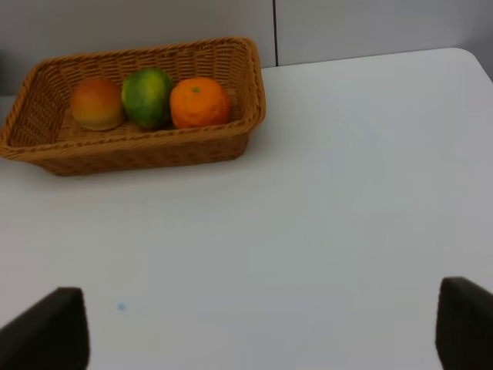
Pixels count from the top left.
1. Please say whether the tan basket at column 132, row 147 lies to the right of the robot's hand. Answer yes or no.
No.
2. How far does the TCP still need to travel forward to reach the level of the tan basket? Use mm. Just the number.
362
